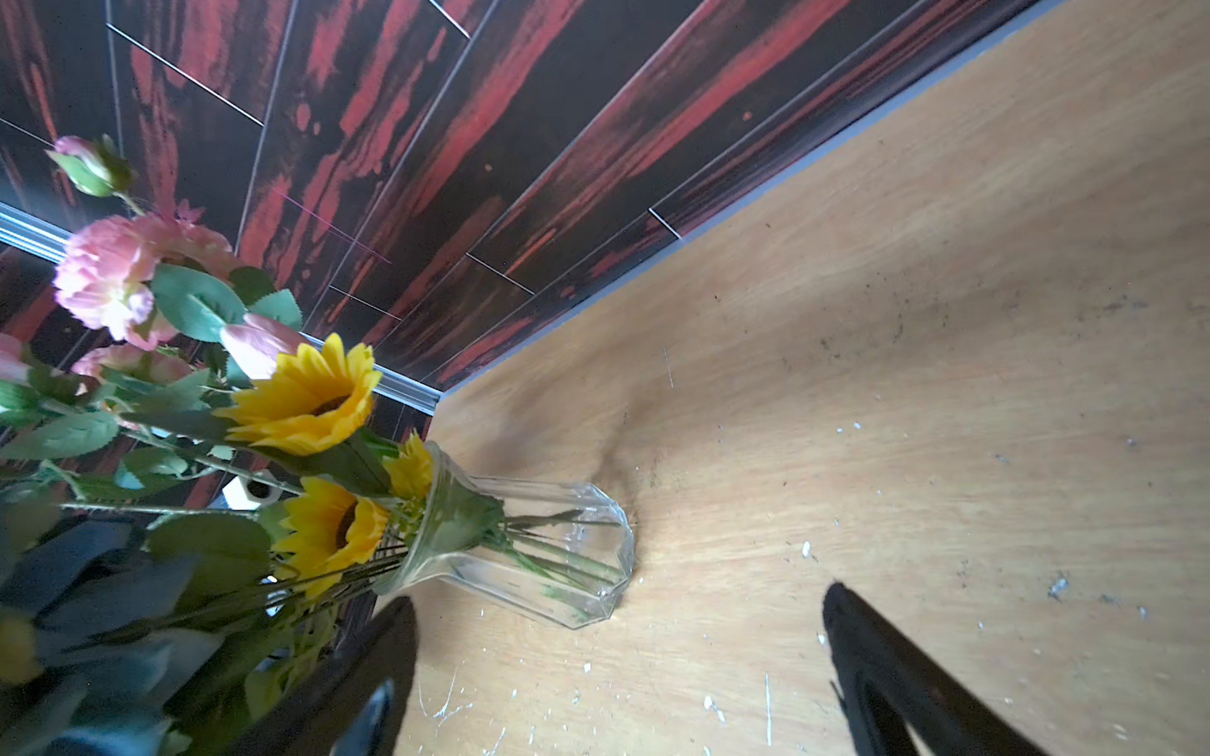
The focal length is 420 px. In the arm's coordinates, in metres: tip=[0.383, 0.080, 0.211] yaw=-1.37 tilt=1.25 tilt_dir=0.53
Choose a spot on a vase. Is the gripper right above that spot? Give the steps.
Vase: at (531, 542)
Spot straight below the gripper: (897, 675)
Offset right in the picture ≈ -0.190 m
Offset up in the picture ≈ 0.079 m
Picture right, in the arm's axes = (cos(yaw), sin(yaw)) = (cos(-1.37), sin(-1.37)) = (0.199, -0.980)
Picture up, in the arm's axes = (-sin(yaw), cos(yaw)) = (0.980, 0.199)
Move = offset right × picture right + offset up × picture up = -0.190 × (0.199, -0.980) + 0.079 × (0.980, 0.199) = (0.040, 0.202) m
Goal = tip + move = (0.383, 0.080) + (0.040, 0.202) = (0.423, 0.282) m
Distance to move = √(0.040² + 0.202²) = 0.206 m
Lined up (within 0.02 m)? 0.206 ≥ 0.02, so no
